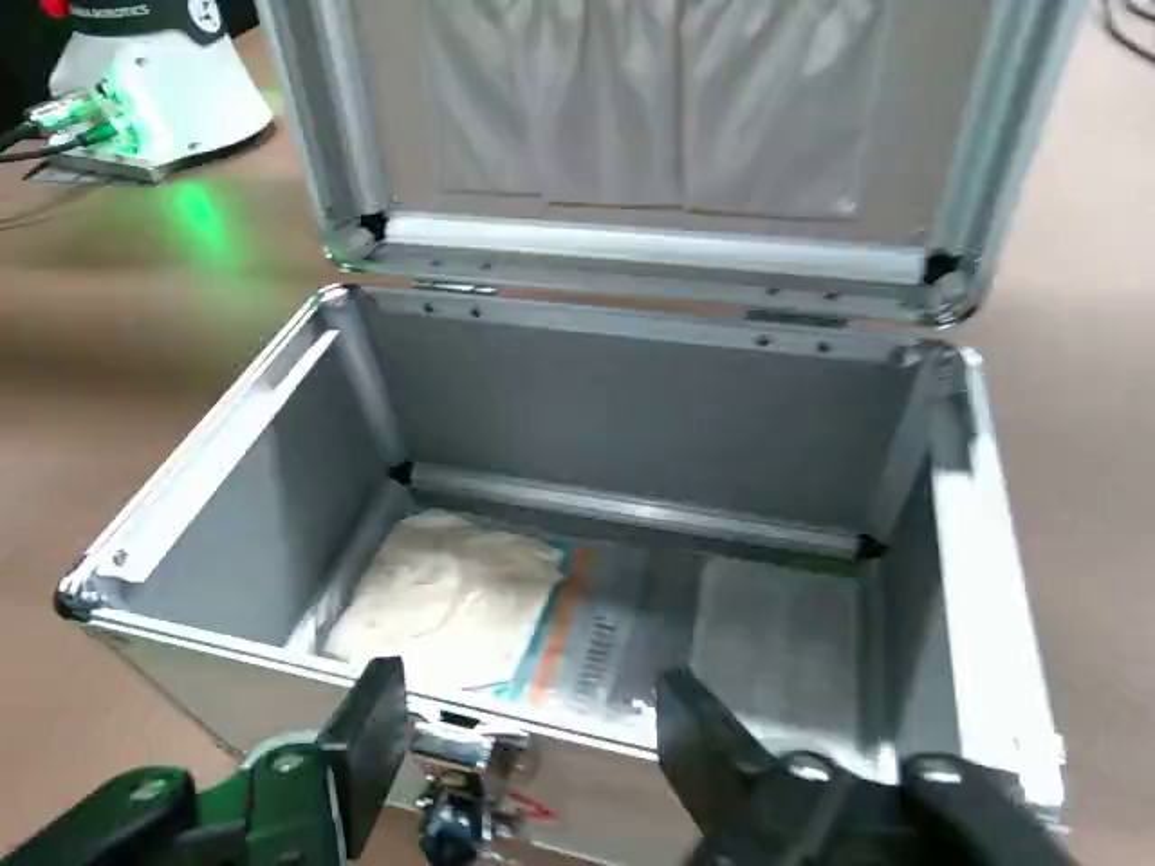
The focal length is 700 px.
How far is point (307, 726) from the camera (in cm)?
20.2
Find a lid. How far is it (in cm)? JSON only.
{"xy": [791, 157], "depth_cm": 24.8}
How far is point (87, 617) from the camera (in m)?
0.187
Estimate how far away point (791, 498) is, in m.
0.309
